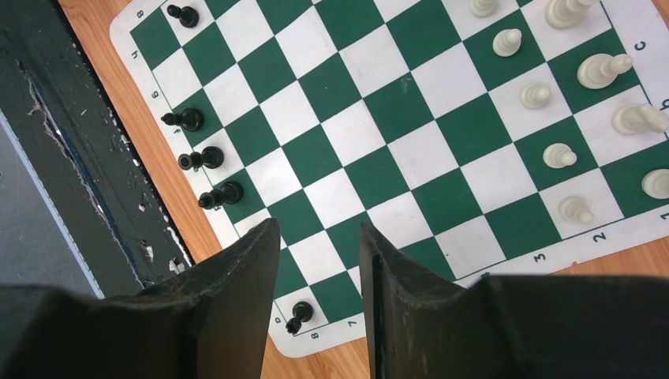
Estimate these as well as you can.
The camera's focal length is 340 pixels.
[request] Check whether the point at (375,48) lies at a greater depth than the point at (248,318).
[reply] Yes
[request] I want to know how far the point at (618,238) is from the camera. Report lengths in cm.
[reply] ~21.5 centimeters
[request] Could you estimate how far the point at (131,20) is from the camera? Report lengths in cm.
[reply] ~28.3 centimeters
